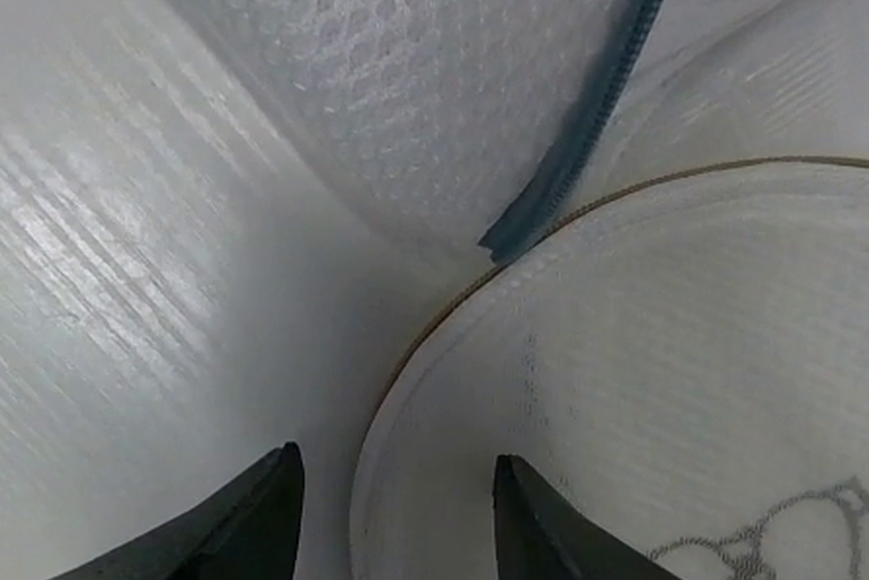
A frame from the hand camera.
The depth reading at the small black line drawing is 16 centimetres.
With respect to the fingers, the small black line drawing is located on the right.
